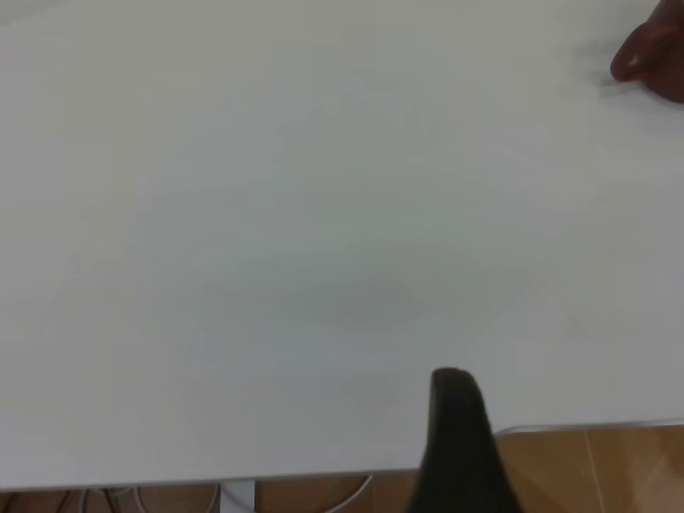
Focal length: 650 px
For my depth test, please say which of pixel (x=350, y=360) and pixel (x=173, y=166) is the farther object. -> Pixel (x=173, y=166).
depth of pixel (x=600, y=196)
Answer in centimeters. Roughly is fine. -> Roughly 51 cm.
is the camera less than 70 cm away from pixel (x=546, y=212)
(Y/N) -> Y.
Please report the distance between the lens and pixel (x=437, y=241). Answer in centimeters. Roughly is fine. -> Roughly 50 cm.
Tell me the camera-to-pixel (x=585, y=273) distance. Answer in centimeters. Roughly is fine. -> Roughly 48 cm.
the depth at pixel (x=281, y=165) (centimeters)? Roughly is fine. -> Roughly 53 cm.
